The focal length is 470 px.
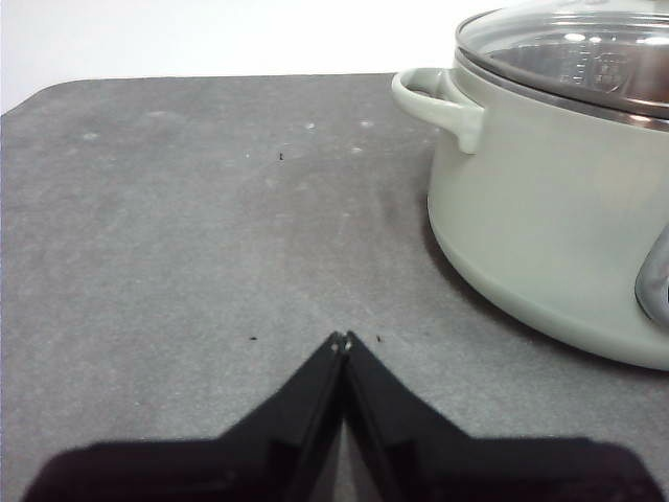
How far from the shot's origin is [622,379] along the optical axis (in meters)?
0.25

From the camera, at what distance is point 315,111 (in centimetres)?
57.7

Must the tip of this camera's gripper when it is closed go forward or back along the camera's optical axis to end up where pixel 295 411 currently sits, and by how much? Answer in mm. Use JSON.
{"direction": "back", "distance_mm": 46}

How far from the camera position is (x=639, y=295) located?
0.21m

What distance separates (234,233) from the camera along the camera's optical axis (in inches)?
14.15

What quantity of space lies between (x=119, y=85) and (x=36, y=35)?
0.13 meters

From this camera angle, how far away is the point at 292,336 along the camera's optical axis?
274mm

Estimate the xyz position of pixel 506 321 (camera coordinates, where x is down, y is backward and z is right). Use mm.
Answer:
(42, -282, 97)

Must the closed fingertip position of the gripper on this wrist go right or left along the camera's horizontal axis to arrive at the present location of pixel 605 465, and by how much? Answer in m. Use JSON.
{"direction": "right", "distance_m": 0.029}

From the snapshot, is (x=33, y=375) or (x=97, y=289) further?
(x=97, y=289)

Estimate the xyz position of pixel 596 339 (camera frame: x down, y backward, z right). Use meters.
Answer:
(0.042, -0.229, 0.122)

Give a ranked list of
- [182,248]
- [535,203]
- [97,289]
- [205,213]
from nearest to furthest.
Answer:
[535,203], [97,289], [182,248], [205,213]

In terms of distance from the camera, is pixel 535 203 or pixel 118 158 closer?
pixel 535 203

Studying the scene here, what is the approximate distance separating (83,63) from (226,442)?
782 mm

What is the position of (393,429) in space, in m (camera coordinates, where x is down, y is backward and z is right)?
(0.030, -0.081, 0.009)

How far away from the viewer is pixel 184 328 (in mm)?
279

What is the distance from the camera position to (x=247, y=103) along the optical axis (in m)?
0.60

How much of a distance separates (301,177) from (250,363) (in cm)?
22.0

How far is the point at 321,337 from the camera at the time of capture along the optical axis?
27.3 cm

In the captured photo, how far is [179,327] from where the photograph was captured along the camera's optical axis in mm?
280

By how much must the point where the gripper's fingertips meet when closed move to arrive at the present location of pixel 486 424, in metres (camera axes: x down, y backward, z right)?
(0.055, -0.094, 0.069)

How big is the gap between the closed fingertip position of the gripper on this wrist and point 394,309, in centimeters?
16.2

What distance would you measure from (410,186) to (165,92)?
0.40 meters

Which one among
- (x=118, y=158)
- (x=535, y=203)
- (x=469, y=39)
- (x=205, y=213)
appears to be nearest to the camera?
(x=535, y=203)

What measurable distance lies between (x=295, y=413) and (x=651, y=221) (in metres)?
0.17

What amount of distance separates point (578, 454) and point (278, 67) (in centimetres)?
73.0

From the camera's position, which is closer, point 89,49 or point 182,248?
point 182,248
